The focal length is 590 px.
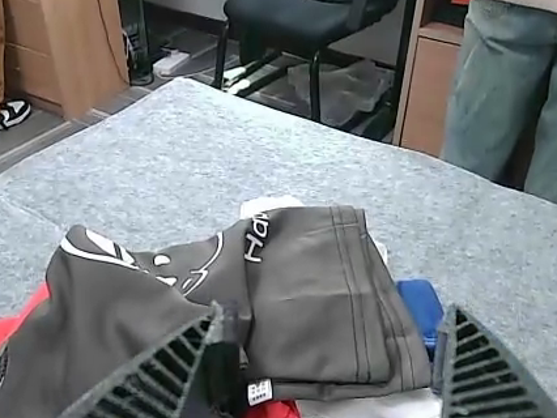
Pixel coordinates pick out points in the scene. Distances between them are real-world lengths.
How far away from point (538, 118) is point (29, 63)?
169.6cm

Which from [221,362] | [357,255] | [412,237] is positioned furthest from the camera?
[412,237]

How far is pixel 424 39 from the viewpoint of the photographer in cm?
123.4

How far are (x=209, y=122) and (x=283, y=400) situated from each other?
39.9 cm

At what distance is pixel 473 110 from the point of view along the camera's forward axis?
1101 millimetres

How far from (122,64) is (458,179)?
1.94 meters

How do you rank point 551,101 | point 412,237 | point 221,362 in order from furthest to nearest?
point 551,101 > point 412,237 > point 221,362

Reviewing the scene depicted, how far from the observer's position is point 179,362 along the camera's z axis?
4.17 inches

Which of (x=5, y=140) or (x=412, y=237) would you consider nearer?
(x=412, y=237)

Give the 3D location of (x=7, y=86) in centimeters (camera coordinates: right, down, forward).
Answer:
(-100.8, -45.4, 220.4)

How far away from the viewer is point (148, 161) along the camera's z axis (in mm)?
606

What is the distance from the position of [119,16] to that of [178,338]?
230.6 centimetres

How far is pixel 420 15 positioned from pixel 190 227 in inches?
34.92

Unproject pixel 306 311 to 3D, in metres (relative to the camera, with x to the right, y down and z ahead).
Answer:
(0.017, 0.063, 0.366)

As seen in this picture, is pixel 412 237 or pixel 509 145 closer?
pixel 412 237

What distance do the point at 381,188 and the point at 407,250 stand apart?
0.09 metres

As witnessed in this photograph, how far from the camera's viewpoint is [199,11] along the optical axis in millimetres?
2627

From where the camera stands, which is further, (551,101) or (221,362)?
(551,101)

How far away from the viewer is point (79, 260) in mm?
352

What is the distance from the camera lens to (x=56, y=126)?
214.8 centimetres

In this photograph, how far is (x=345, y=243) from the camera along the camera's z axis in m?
0.42

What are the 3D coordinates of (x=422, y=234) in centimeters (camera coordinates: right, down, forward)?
(12.9, 2.3, 53.2)

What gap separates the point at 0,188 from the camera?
559mm
